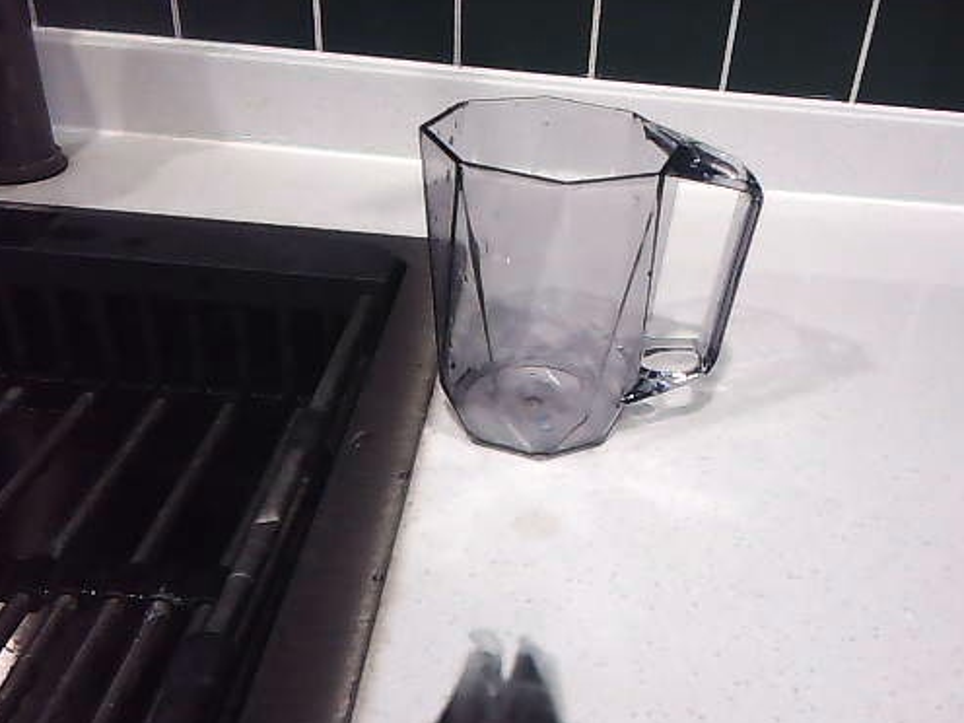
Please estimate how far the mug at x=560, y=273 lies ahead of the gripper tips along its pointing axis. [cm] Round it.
Close to 17 centimeters.
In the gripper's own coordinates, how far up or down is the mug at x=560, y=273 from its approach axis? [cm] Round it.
Move the gripper 4 centimeters down.
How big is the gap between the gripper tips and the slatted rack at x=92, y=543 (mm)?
Around 299 millimeters to the slatted rack at x=92, y=543.
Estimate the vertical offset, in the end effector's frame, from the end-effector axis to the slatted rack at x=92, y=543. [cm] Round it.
Move 16 centimeters down.
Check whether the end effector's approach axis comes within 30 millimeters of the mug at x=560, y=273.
no
